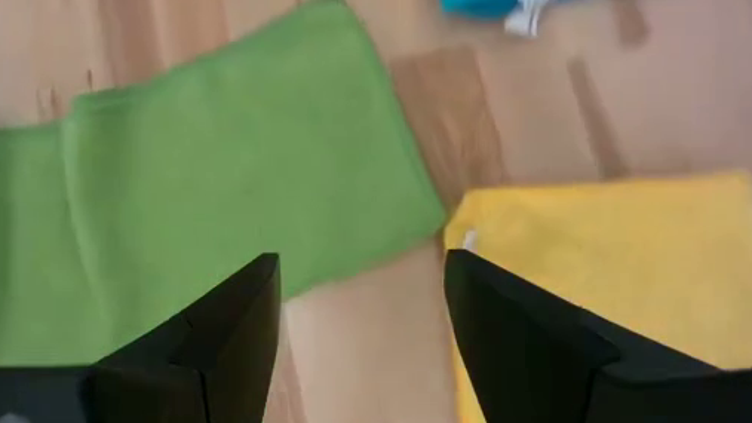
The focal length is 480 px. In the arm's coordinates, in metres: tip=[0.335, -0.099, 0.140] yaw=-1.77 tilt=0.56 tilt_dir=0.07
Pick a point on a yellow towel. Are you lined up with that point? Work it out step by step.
Yellow towel: pixel (645, 248)
Where the gripper would land: (383, 276)
Error right in the image ≈ 0.125 m
Error up in the image ≈ 0.012 m
Image right, in the arm's axes = (cos(yaw), sin(yaw)) = (cos(-1.77), sin(-1.77)) = (-0.198, -0.980)
Image up, in the arm's axes = (-sin(yaw), cos(yaw)) = (0.980, -0.198)
Move = error right × image right + error up × image up = 0.125 × (-0.198, -0.980) + 0.012 × (0.980, -0.198) = (-0.013, -0.125) m
Target = tip + move = (0.335, -0.099) + (-0.013, -0.125) = (0.322, -0.224) m
Length of the move = √((-0.013)² + (-0.125)²) = 0.126 m
Lined up (within 0.02 m)? 0.126 ≥ 0.02, so no
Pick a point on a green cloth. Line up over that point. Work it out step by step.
Green cloth: pixel (39, 235)
Where the gripper would land: (383, 276)
Error right in the image ≈ -0.203 m
Error up in the image ≈ 0.026 m
Image right, in the arm's axes = (cos(yaw), sin(yaw)) = (cos(-1.77), sin(-1.77)) = (-0.198, -0.980)
Image up, in the arm's axes = (-sin(yaw), cos(yaw)) = (0.980, -0.198)
Move = error right × image right + error up × image up = -0.203 × (-0.198, -0.980) + 0.026 × (0.980, -0.198) = (0.066, 0.194) m
Target = tip + move = (0.335, -0.099) + (0.066, 0.194) = (0.401, 0.095) m
Length of the move = √(0.066² + 0.194²) = 0.205 m
Lined up before moving (within 0.02 m)? 0.205 ≥ 0.02, so no
